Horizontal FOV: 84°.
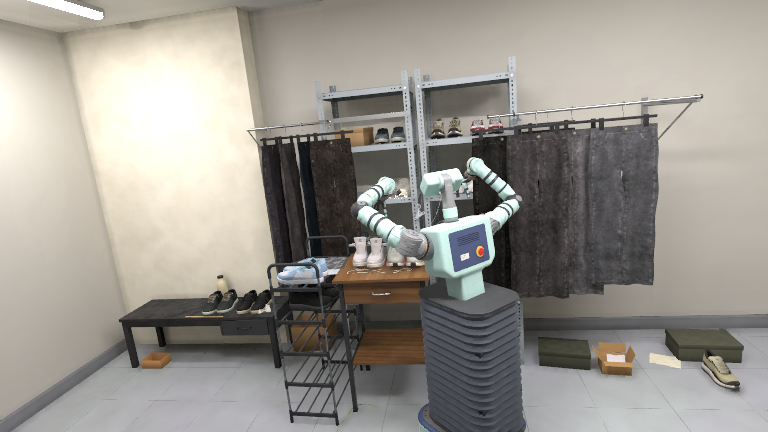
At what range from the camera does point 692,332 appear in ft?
9.42

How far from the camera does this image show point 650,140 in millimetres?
2330

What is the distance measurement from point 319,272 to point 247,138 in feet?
4.53

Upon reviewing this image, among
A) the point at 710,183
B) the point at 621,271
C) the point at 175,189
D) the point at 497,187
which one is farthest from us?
the point at 175,189

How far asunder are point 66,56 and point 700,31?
4.52 meters

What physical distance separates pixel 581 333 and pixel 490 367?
5.994 ft

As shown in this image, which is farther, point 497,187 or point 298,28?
point 298,28

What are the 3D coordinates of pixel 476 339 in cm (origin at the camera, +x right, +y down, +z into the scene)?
(38.0, 50.7, 174.6)

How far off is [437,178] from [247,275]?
2.15 meters

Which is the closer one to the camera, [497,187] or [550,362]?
[497,187]

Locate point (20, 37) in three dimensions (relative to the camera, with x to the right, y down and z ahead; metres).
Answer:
(-2.507, -1.231, 2.932)

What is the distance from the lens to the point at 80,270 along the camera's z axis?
3.29m

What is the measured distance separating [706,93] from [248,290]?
11.809 ft

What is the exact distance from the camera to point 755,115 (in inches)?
110.26

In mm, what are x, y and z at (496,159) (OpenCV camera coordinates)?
(678, -341, 2564)

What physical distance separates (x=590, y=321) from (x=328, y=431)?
2110mm

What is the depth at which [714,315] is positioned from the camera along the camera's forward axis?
310.7 centimetres

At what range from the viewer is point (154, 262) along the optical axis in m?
3.55

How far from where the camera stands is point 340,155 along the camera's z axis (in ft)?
9.11

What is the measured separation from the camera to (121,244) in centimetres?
356.2

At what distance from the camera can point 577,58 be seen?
2.89 metres

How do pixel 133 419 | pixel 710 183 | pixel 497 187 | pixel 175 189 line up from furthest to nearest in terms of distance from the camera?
1. pixel 175 189
2. pixel 710 183
3. pixel 133 419
4. pixel 497 187
